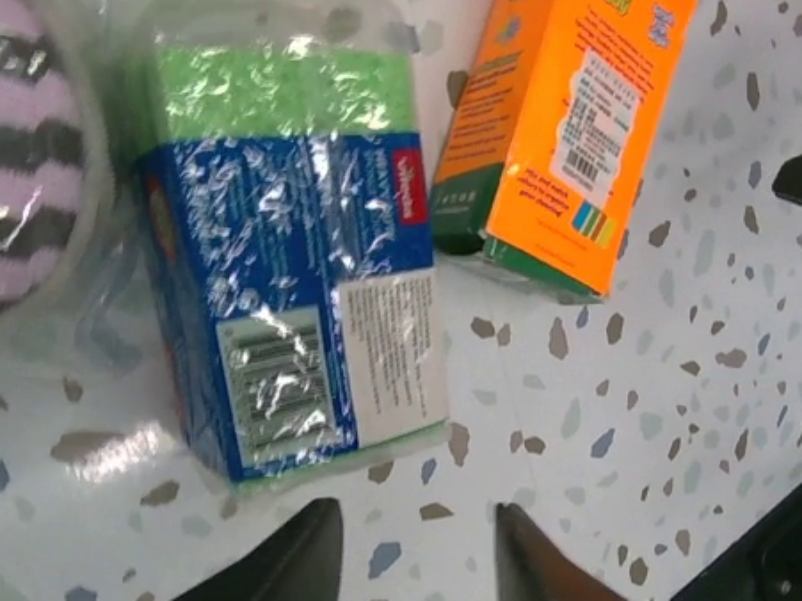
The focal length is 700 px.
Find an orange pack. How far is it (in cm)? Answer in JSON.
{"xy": [543, 160], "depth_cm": 25.0}
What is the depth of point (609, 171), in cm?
27.2
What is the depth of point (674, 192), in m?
0.365
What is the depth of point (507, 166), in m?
0.243
